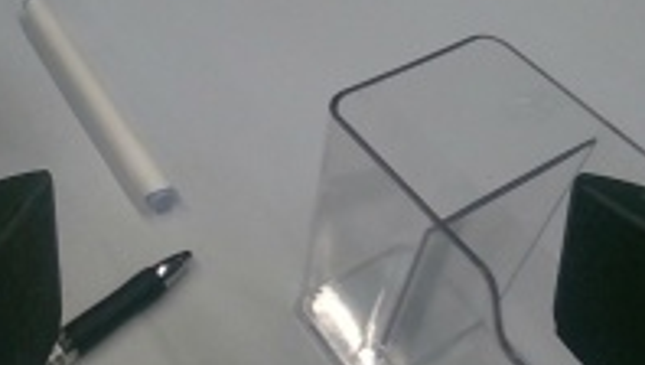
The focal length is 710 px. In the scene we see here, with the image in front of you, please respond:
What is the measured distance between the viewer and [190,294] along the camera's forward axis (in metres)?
0.258

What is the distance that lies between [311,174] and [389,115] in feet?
0.338

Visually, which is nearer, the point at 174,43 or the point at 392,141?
the point at 392,141

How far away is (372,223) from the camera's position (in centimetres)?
18.8

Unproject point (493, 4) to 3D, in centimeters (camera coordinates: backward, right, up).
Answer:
(-40.0, 9.2, 9.7)

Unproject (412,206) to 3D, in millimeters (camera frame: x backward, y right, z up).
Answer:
(-170, 20, -6)

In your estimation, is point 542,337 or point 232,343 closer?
point 232,343

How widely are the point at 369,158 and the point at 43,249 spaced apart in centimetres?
10.5

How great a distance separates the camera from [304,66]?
0.349 m

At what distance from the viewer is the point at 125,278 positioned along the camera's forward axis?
0.846 ft

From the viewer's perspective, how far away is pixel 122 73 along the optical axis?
1.079 feet

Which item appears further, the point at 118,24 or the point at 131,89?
the point at 118,24

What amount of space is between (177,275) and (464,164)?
10.8cm

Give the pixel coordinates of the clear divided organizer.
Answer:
(451, 268)

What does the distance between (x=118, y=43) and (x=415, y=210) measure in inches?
8.86

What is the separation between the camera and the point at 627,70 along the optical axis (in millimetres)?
376

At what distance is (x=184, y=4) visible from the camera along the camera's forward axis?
1.207 ft

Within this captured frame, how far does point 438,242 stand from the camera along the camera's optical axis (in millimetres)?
167
